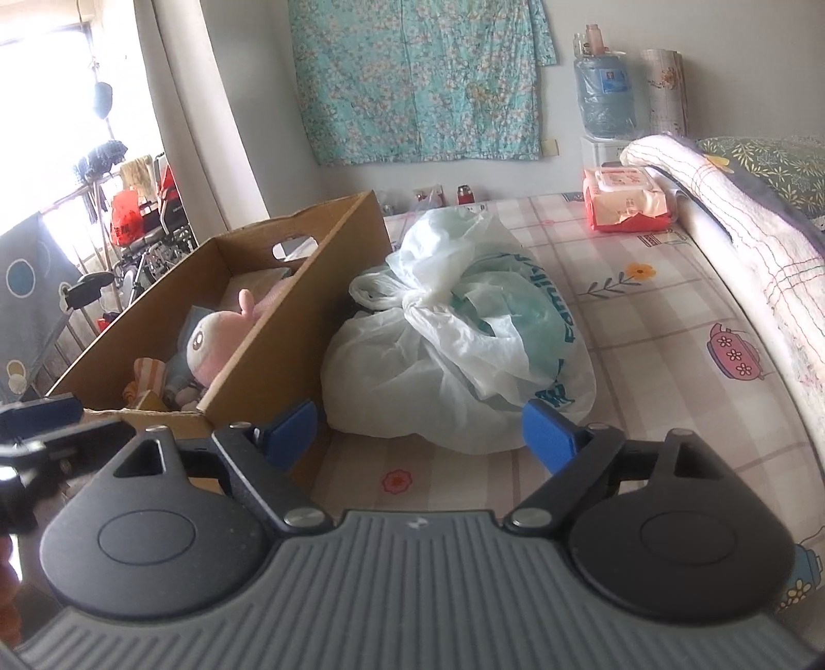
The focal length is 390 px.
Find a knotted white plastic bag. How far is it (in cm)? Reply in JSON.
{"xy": [459, 351], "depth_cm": 23.8}
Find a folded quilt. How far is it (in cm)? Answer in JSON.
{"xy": [743, 206], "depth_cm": 31.4}
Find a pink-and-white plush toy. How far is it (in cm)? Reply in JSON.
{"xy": [214, 343], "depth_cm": 34.7}
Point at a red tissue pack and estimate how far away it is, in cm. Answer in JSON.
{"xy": [627, 204], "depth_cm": 44.7}
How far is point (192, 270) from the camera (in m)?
0.499
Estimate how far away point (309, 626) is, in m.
0.034
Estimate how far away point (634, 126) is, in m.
1.436
